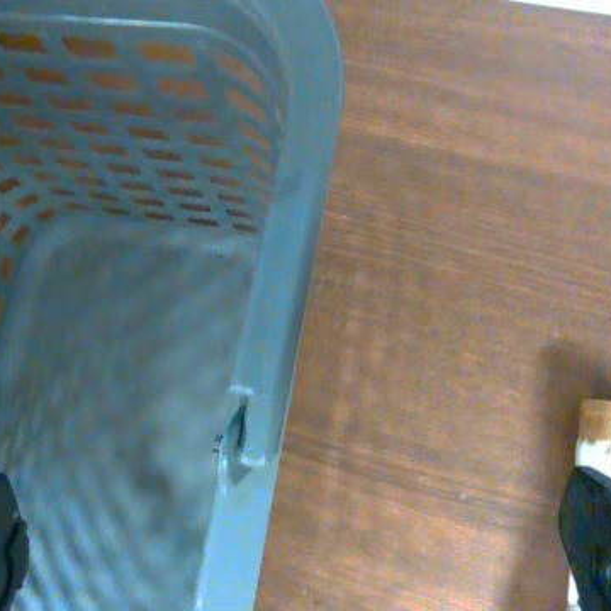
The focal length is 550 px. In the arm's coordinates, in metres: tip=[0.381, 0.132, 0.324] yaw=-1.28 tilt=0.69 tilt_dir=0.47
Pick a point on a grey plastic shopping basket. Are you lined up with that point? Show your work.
Grey plastic shopping basket: pixel (41, 163)
Where the gripper would land if lowered vertically: (355, 448)
Gap right in the picture ≈ -0.196 m
Gap up in the picture ≈ 0.181 m
Picture right, in the arm's axes = (cos(yaw), sin(yaw)) = (cos(-1.28), sin(-1.28)) = (0.287, -0.958)
Picture up, in the arm's axes = (-sin(yaw), cos(yaw)) = (0.958, 0.287)
Move = gap right × picture right + gap up × picture up = -0.196 × (0.287, -0.958) + 0.181 × (0.958, 0.287) = (0.117, 0.240) m
New position = tip + move = (0.381, 0.132) + (0.117, 0.240) = (0.498, 0.372) m
Length of the move = √(0.117² + 0.240²) = 0.267 m
Lined up (within 0.02 m)? 0.267 ≥ 0.02, so no
